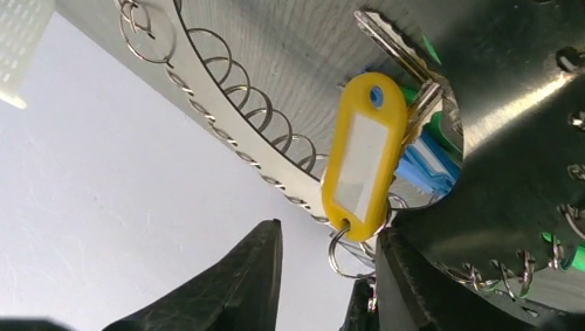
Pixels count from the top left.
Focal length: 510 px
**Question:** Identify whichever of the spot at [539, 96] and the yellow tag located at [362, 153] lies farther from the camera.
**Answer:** the yellow tag located at [362, 153]

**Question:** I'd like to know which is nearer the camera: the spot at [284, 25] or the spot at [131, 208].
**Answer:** the spot at [284, 25]

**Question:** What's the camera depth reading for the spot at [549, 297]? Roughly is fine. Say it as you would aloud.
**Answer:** twenty-two centimetres

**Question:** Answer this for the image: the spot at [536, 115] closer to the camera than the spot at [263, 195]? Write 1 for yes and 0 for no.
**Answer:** 1

